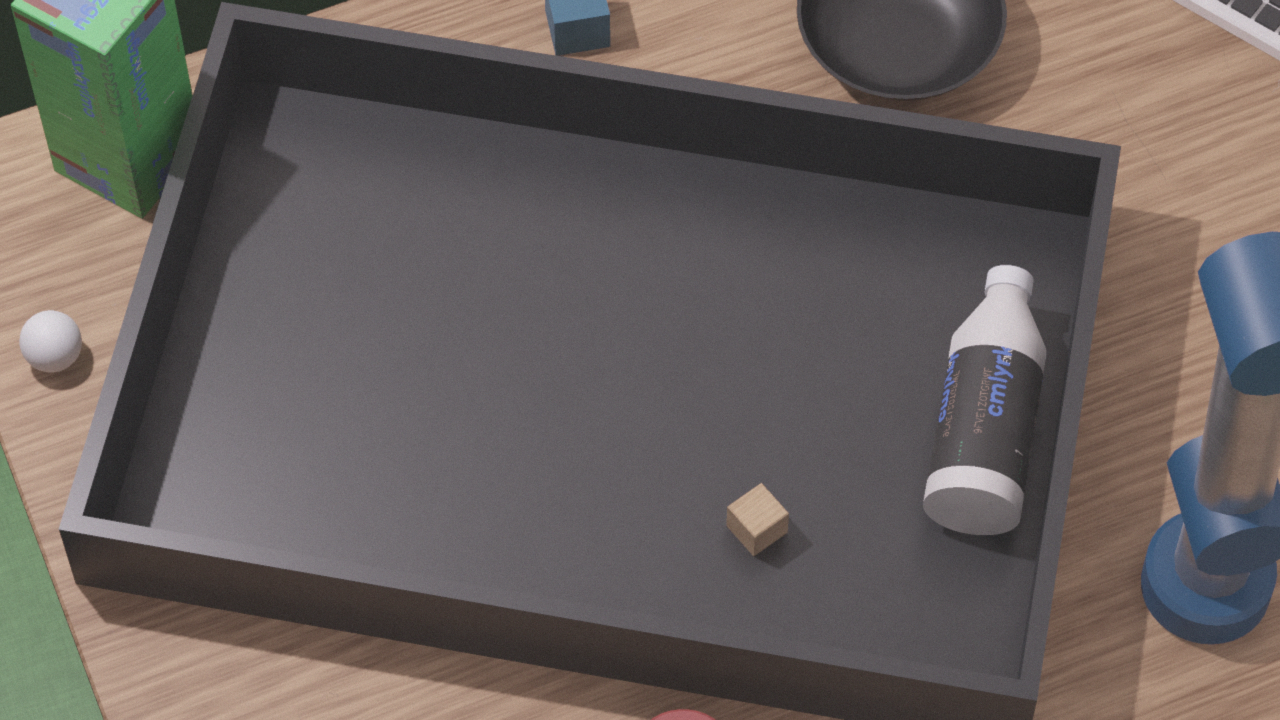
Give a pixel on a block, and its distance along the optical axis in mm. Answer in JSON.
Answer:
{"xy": [578, 25], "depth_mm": 2416}

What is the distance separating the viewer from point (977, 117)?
2416 millimetres

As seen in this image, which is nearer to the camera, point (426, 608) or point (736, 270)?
point (426, 608)

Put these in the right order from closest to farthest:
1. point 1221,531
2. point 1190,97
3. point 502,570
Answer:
point 1221,531
point 502,570
point 1190,97

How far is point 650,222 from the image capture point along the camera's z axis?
7.779 ft

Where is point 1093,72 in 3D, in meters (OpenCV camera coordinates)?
(0.309, -0.196, 2.434)

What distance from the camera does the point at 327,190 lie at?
2384mm

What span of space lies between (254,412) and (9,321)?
0.178 meters

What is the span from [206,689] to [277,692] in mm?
44

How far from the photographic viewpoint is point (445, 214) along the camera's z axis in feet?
7.789

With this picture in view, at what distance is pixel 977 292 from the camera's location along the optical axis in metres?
2.344

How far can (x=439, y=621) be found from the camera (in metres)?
2.185

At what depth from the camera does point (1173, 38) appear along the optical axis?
2448 millimetres

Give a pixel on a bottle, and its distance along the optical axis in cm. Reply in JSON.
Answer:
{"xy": [988, 411], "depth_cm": 222.9}

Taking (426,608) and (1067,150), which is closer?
(426,608)

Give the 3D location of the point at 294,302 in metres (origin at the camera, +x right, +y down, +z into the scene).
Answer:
(-0.226, -0.038, 2.340)

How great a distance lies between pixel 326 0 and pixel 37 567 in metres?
0.594

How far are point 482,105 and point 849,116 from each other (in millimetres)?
252

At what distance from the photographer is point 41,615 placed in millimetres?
3045
